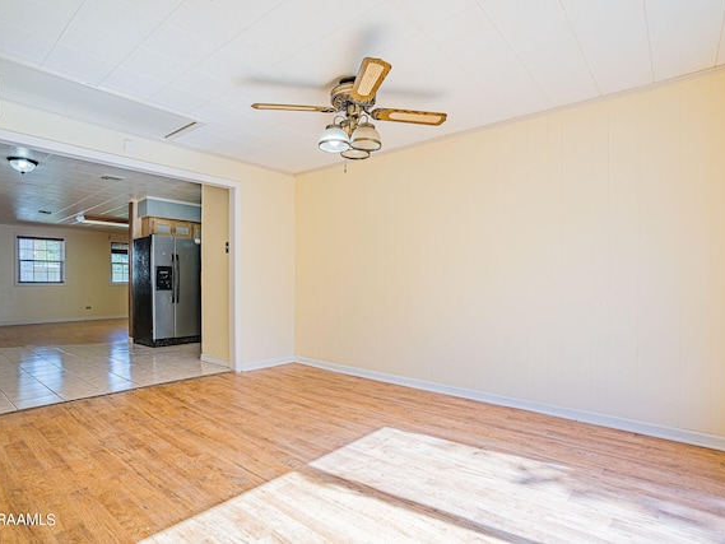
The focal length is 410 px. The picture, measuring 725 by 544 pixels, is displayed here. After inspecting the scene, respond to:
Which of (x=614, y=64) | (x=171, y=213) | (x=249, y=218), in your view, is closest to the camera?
(x=614, y=64)

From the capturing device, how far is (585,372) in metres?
3.38

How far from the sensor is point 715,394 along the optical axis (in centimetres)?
286

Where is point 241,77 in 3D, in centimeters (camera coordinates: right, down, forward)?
(-90, -145, 302)

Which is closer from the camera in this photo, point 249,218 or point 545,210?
point 545,210

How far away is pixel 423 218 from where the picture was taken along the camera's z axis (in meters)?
4.42

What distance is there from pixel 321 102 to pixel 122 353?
205 inches

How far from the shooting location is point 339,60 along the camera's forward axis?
2761mm

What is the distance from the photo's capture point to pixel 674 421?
3.00 metres

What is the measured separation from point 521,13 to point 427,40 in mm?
541

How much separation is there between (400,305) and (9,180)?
20.5 ft

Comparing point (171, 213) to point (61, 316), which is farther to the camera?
point (61, 316)

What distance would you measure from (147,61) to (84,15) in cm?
50

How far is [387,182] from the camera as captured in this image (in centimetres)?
474

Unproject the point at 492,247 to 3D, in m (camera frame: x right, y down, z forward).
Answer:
(1.23, -0.23, 3.92)

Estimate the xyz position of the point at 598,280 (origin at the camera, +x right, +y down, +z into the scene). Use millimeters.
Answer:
(1902, 73, 3347)

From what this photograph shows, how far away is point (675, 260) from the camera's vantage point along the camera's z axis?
9.90 ft

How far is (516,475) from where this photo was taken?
8.01 feet

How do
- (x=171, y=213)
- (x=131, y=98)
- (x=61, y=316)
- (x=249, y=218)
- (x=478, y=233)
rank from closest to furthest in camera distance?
(x=131, y=98)
(x=478, y=233)
(x=249, y=218)
(x=171, y=213)
(x=61, y=316)

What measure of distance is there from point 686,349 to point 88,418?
4.64m

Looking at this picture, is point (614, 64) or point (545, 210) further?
point (545, 210)

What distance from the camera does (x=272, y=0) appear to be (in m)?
2.18

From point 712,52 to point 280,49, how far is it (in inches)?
109
